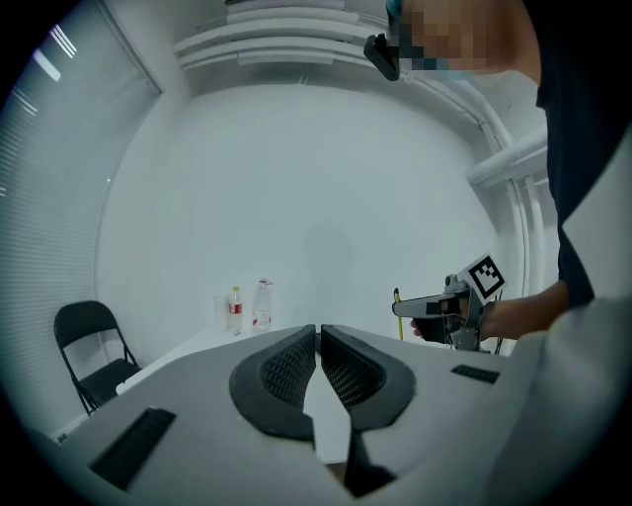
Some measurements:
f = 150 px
Query: how far is the point at (211, 303) from the point at (283, 167) in real life
Result: 87.9 cm
Query: How far into the scene is the point at (389, 324), counting from the camera?
Result: 78.5 cm
Query: Which is nearest the camera out of the point at (215, 226) and the point at (412, 196)?
Result: The point at (215, 226)
Query: Give the 3D distance separating the point at (416, 274) and the point at (264, 158).
Result: 117.7 cm
